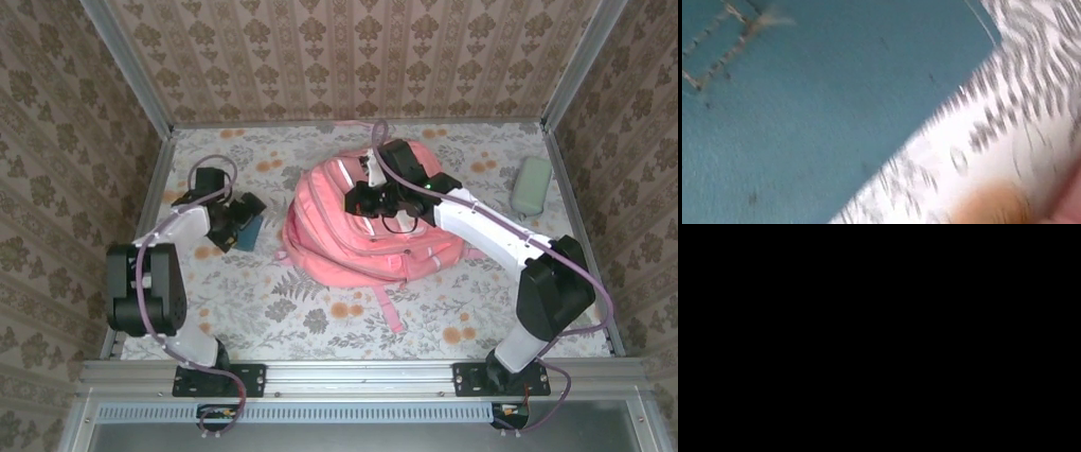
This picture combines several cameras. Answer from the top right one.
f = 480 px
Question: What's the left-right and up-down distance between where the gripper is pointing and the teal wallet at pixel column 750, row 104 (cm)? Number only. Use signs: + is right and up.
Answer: [-3.2, 0.9]

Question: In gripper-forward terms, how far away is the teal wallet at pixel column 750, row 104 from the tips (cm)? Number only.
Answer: 2.6

